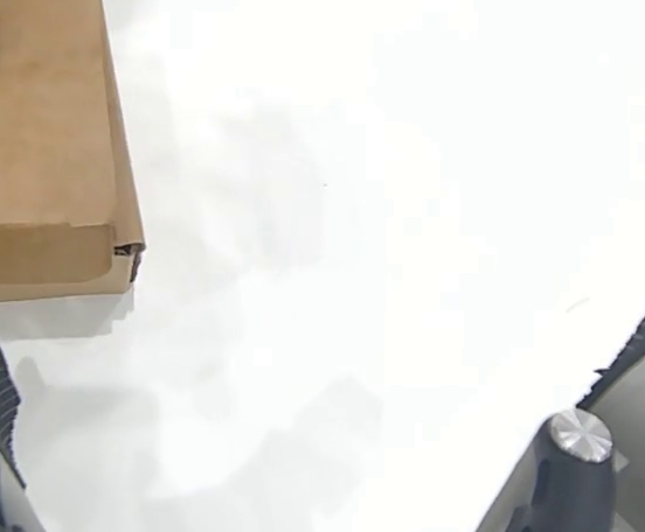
### Of the spot at 28,343 and the spot at 338,494, which lies nearer to the camera? Use a full sentence.
Checking the spot at 28,343 against the spot at 338,494, the one with less depth is the spot at 28,343.

### Which one's further back, the spot at 619,102 or the spot at 245,107? Use a full sentence.
Between the spot at 619,102 and the spot at 245,107, the object deeper in the scene is the spot at 619,102.

### 540 mm: is the spot at 458,363 farther than that from the camera?
no

### Which has the larger depth value, the spot at 270,91 or the spot at 556,132? Use a full sentence.
Comparing the spot at 270,91 with the spot at 556,132, the object at greater depth is the spot at 556,132.

### Please give distance of the spot at 245,107 from the spot at 28,343. In mm, please. Use a full sentence.
The spot at 28,343 lies at a distance from the spot at 245,107 of about 127 mm.

